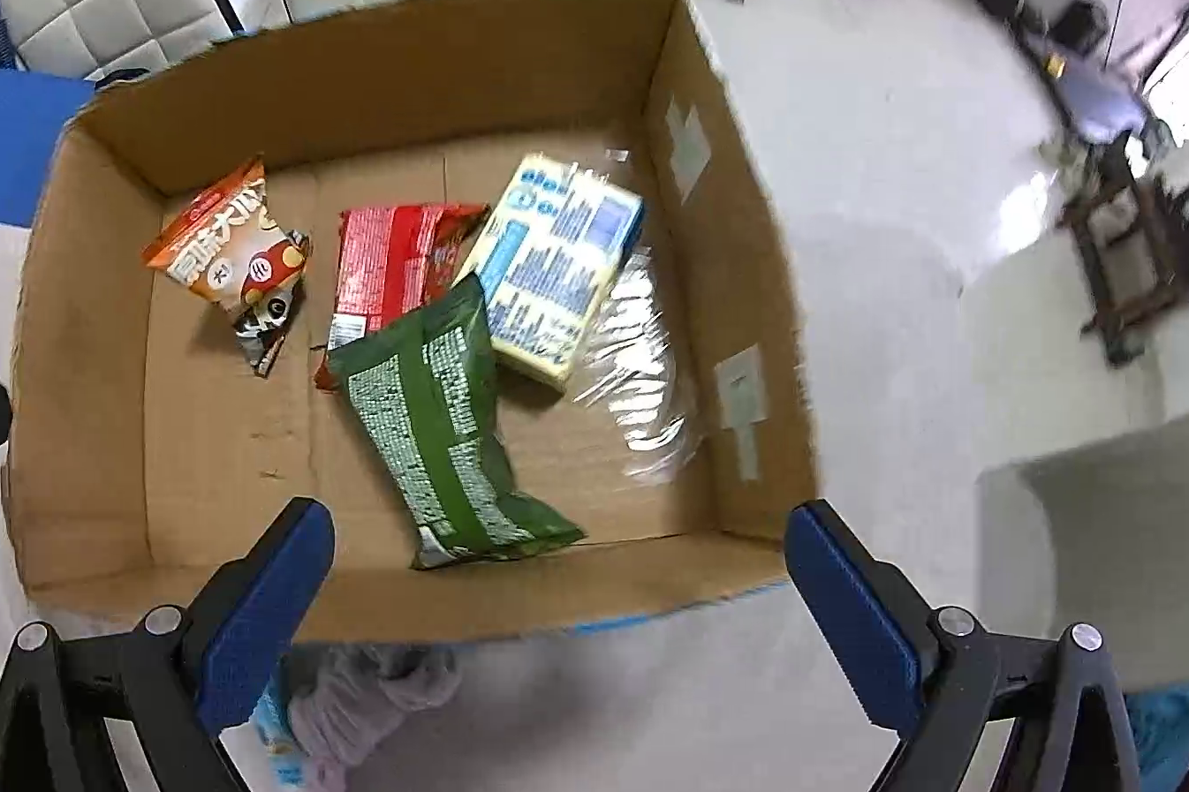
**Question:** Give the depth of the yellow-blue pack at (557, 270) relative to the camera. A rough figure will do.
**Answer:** The camera is 9in from the yellow-blue pack at (557, 270).

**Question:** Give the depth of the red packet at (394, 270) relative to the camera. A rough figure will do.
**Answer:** The camera is 10in from the red packet at (394, 270).

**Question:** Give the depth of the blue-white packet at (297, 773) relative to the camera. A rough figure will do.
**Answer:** The camera is 8in from the blue-white packet at (297, 773).

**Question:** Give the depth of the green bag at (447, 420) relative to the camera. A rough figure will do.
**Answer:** The camera is 8in from the green bag at (447, 420).

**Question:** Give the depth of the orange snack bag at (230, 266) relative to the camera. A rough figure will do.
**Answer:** The camera is 9in from the orange snack bag at (230, 266).

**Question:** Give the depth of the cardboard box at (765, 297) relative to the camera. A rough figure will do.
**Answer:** The camera is 8in from the cardboard box at (765, 297).

